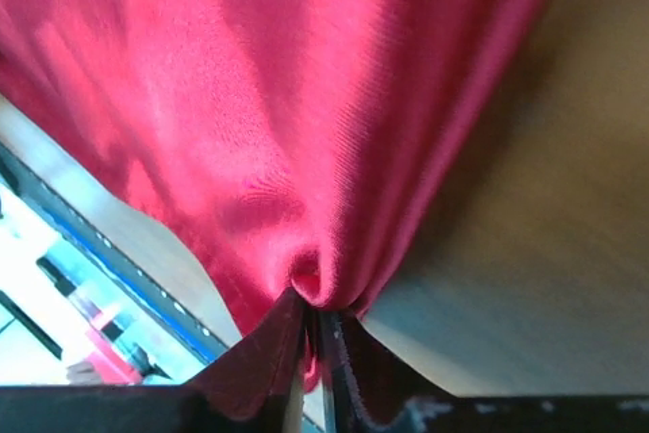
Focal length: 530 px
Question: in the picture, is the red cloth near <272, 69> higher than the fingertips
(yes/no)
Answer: yes

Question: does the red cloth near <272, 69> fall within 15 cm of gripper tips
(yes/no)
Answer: yes

